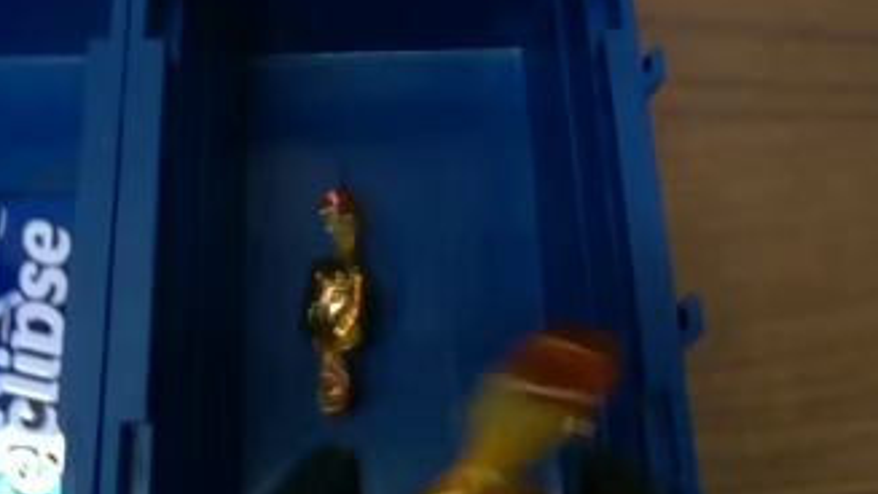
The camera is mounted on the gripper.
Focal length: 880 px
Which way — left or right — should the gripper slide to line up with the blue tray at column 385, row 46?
left
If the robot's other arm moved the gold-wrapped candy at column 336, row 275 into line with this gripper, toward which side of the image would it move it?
right
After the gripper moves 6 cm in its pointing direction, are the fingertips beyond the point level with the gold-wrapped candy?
Nope
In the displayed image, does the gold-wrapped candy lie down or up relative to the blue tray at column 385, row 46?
down
